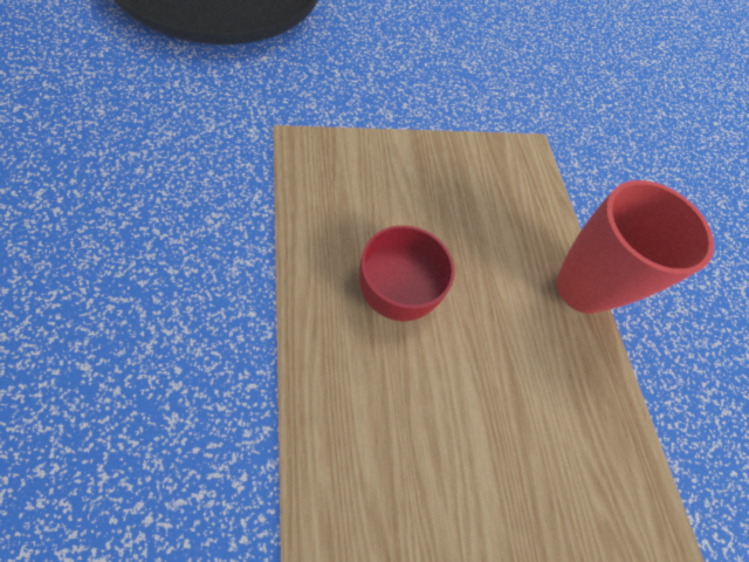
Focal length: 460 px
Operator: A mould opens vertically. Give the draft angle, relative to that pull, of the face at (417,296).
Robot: About 90°
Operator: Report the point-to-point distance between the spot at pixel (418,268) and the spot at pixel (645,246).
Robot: About 136 mm
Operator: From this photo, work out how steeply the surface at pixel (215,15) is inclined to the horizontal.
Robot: About 0°
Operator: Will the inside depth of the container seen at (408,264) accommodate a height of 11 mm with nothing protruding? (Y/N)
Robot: Y
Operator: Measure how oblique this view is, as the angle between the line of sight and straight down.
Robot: About 29°
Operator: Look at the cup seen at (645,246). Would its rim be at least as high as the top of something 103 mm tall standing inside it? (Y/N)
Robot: N
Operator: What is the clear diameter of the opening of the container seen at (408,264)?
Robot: About 50 mm
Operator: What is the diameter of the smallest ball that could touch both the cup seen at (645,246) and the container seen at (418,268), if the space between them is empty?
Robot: About 70 mm
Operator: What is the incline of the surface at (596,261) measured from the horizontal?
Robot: About 85°
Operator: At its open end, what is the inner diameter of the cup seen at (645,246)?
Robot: About 52 mm
